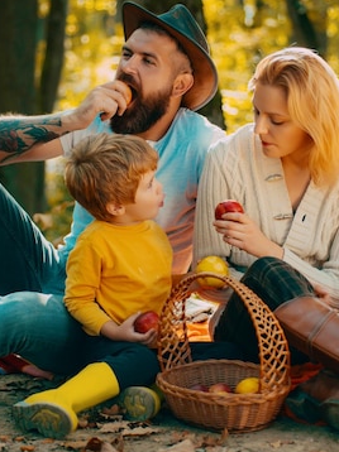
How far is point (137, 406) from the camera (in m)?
3.410
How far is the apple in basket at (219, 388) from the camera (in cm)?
340.8
